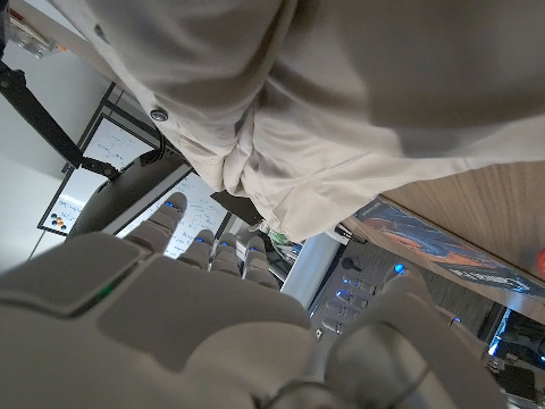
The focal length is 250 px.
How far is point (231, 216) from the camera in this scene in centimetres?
239.5

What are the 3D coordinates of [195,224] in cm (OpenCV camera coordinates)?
(-66.8, 16.2, 219.9)

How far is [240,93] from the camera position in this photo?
95 millimetres

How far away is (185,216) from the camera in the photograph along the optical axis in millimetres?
2133

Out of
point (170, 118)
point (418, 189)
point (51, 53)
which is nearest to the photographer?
point (170, 118)

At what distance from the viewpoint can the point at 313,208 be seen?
0.325m

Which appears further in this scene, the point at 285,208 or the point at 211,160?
the point at 285,208

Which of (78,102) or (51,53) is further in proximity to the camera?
(78,102)

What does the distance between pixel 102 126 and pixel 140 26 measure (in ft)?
6.498

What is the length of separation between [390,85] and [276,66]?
5.1 cm

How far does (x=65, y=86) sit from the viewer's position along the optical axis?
1657 millimetres

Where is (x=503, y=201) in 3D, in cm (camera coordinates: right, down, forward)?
(18.9, -0.2, 20.3)

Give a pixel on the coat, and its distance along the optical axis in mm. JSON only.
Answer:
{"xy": [394, 103], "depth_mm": 80}

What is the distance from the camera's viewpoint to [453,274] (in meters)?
0.519

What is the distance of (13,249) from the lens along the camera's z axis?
5.750 feet

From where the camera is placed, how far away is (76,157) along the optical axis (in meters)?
0.719

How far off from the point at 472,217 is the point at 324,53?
0.265 metres

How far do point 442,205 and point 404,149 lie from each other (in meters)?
0.220
